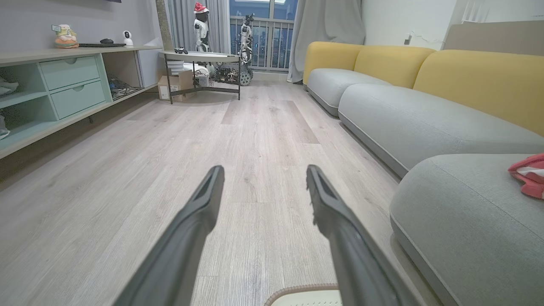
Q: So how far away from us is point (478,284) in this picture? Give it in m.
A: About 0.392 meters from the camera.
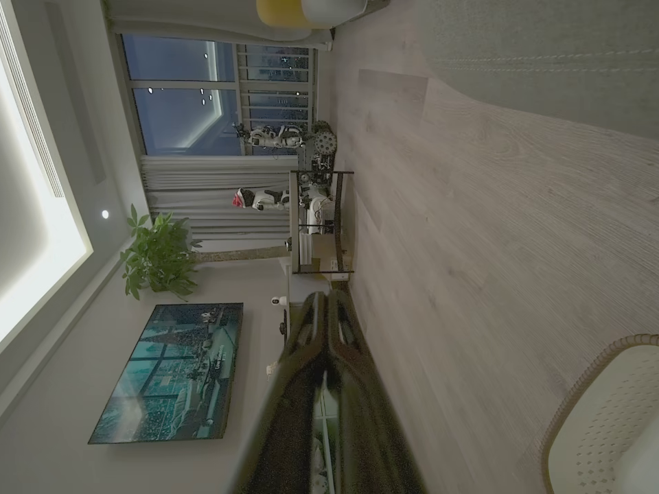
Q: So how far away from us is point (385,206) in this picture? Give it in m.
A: About 1.709 meters from the camera.
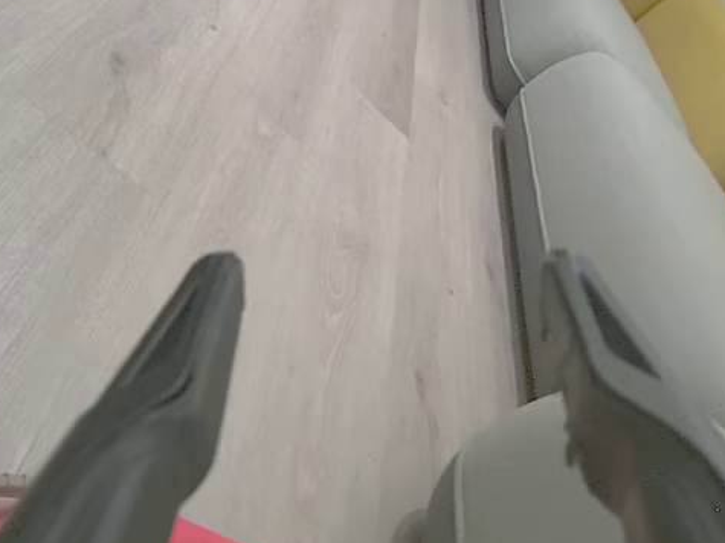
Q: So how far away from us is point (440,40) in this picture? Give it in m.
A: About 1.914 meters from the camera.
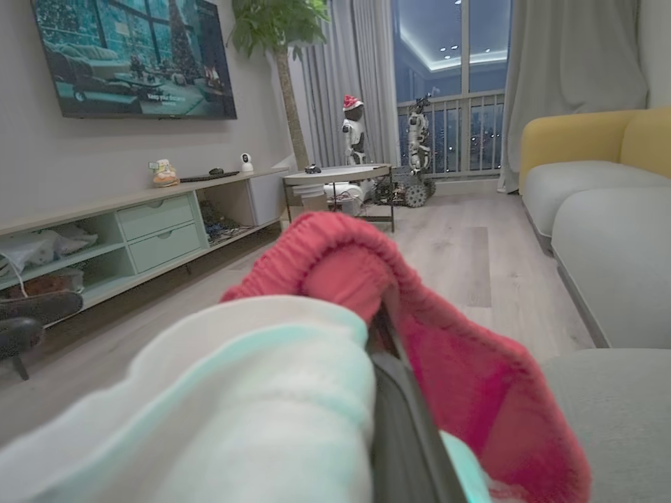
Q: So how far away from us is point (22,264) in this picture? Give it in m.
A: About 1.304 meters from the camera.
